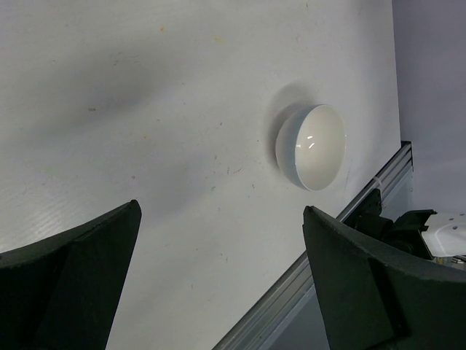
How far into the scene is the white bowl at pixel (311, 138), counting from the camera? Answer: 16.9 inches
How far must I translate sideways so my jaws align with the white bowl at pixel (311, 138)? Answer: Right by 4.8 inches
